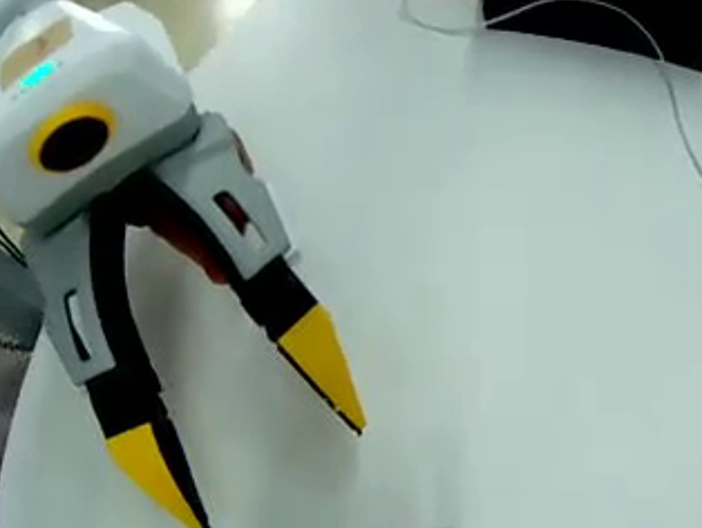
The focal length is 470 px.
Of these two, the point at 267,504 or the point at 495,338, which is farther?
the point at 495,338

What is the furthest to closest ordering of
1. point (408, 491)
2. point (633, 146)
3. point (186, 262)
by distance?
point (633, 146) > point (186, 262) > point (408, 491)

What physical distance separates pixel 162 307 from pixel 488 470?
18.9cm

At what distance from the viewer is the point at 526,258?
24.6cm

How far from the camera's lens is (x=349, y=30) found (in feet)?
1.21

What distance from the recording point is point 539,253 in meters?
0.25

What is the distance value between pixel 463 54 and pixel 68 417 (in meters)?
0.37

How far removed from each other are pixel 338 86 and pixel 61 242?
23.2cm

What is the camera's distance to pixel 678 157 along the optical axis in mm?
285

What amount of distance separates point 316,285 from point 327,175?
0.07 meters

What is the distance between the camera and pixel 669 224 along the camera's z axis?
25.4 cm

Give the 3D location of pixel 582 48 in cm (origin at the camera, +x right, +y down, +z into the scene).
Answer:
(19.1, -20.2, 35.5)

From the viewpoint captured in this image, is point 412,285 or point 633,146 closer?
point 412,285

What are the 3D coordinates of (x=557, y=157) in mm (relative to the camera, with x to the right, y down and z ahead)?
(131, -74, 284)

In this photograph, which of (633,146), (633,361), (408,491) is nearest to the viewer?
(408,491)

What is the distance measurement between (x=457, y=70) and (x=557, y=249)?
0.553 ft

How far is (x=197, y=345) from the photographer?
0.23m

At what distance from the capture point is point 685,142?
0.970ft

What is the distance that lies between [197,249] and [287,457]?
10.0 centimetres

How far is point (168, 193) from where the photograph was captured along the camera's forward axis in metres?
0.16

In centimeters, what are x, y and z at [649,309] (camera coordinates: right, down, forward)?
(16.6, 2.2, 22.6)

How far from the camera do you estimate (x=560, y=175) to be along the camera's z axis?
0.906ft

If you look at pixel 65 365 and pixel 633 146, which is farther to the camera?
pixel 633 146
